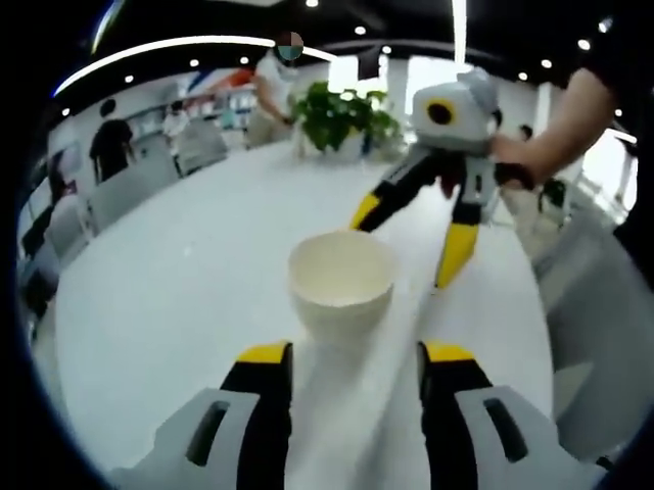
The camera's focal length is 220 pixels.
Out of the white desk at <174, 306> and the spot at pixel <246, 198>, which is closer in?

The white desk at <174, 306>.

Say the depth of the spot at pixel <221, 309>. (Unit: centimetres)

24.5 cm.

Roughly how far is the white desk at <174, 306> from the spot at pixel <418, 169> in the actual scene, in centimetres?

36.9 cm.

